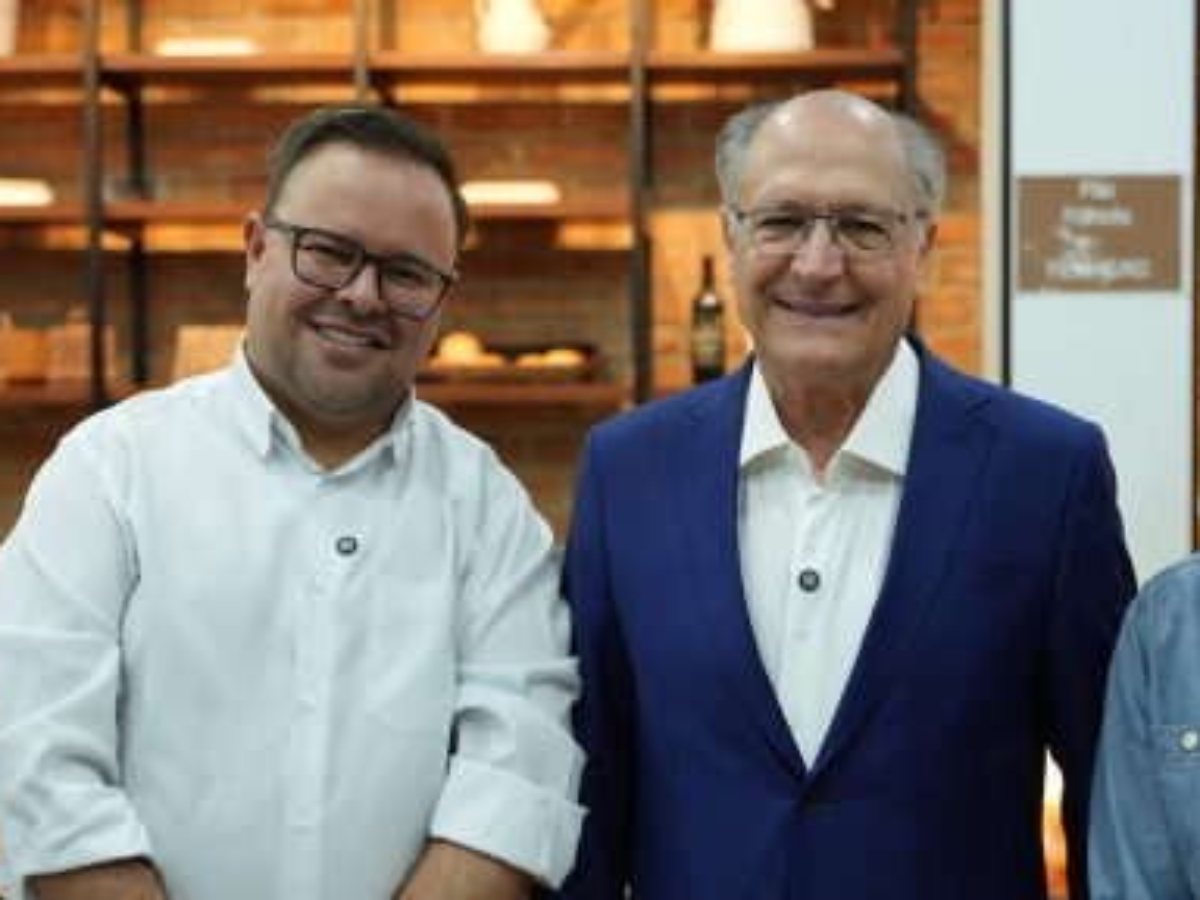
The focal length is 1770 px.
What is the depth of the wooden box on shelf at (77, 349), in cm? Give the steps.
Endpoints: (80, 307), (80, 382)
Actual size: about 20.5 cm
Size in pixels = 382 - 307 = 75 px
Distance = focal length * actual size / size in pixels = 1770 * 20.5 / 75 = 483.8 cm
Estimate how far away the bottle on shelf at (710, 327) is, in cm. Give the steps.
Endpoints: (708, 255), (708, 382)
Actual size: about 35.0 cm
Size in pixels = 382 - 255 = 127 px
Distance = focal length * actual size / size in pixels = 1770 * 35.0 / 127 = 487.8 cm
